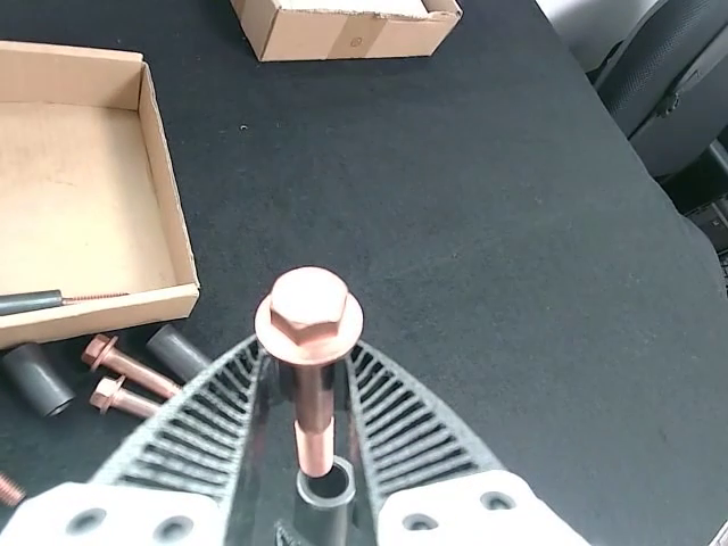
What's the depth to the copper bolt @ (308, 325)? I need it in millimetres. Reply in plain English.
From the lens, the copper bolt @ (308, 325) is about 104 millimetres away.
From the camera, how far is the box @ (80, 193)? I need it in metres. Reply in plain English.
Seen from the camera, the box @ (80, 193) lies at a depth of 0.29 metres.
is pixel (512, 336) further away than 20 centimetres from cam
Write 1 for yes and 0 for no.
1
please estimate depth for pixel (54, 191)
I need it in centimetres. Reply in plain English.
Along the camera's viewing axis, pixel (54, 191) is 28 centimetres out.
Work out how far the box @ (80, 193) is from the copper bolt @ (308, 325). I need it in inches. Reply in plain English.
A straight line from the box @ (80, 193) to the copper bolt @ (308, 325) would be 9 inches long.
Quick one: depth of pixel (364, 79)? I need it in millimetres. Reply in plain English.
The z-distance from the camera to pixel (364, 79) is 442 millimetres.
